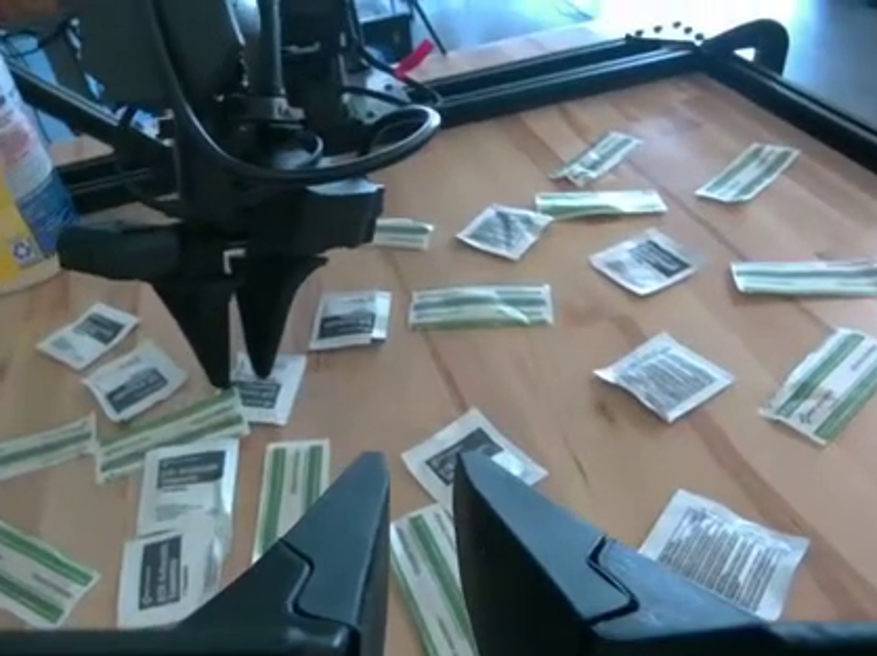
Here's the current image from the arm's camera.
> Lateral offset, tool tip to the white packet seen at column 664, row 374? No need to be exact. Don't use digits.
right: one hundred forty-nine millimetres
> Tell me the gap between the fingertips and the strip seen at column 842, row 374. No need to be exact. Don't use digits.
three hundred forty-three millimetres
